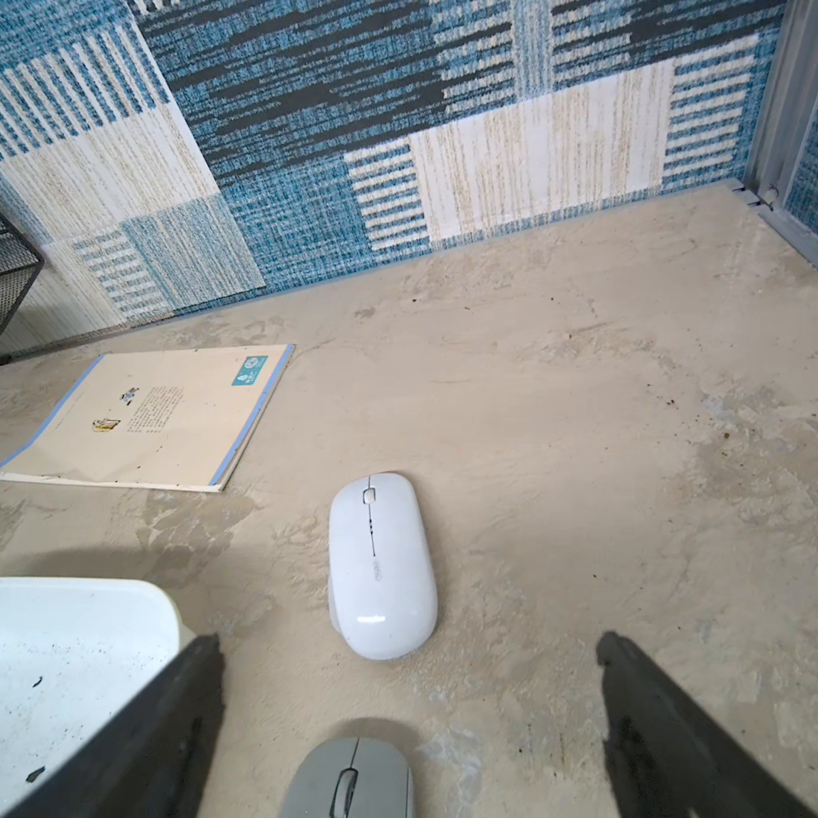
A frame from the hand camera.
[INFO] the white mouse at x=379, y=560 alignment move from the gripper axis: left: 2.0 cm and down: 10.5 cm
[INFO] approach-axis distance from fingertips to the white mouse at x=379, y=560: 13.7 cm
